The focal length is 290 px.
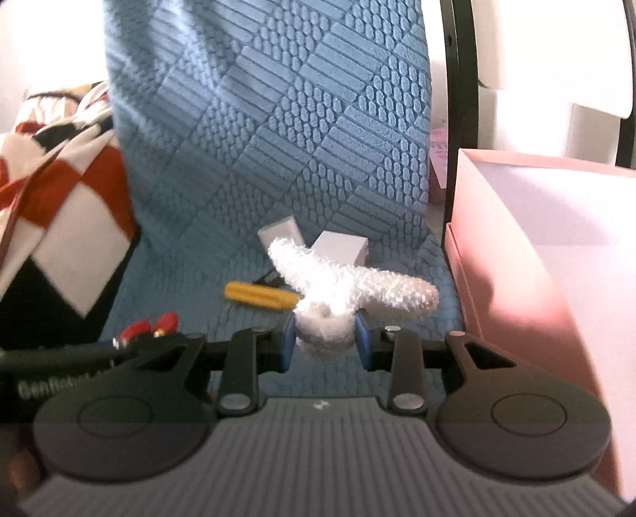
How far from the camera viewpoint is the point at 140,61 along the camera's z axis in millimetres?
235

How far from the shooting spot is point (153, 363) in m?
0.07

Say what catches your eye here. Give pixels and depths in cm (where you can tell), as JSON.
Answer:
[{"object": "white fuzzy hair clip", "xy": [342, 286]}, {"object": "black frame bar", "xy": [456, 100], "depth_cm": 25.3}, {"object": "pink open box", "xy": [536, 238], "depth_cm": 28.6}]

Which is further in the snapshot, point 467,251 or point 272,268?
point 272,268

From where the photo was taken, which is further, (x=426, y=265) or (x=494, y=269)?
(x=426, y=265)

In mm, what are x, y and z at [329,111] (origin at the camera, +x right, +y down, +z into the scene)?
(9, -151, 272)

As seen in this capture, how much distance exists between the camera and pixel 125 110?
10.37 inches

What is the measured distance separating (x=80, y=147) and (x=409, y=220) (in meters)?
0.44

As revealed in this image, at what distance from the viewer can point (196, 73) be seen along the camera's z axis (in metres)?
0.25

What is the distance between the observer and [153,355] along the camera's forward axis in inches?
2.94

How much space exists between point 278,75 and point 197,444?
30.6 cm

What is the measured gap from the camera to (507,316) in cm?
15.8

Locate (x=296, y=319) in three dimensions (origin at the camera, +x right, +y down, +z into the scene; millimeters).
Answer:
(-10, 25, 125)

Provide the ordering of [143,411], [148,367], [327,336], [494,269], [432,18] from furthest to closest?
[432,18], [494,269], [327,336], [148,367], [143,411]

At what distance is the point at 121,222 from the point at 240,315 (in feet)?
0.67

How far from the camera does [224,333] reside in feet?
0.91

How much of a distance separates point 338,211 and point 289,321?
233 mm

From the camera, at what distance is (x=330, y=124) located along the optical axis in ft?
0.92
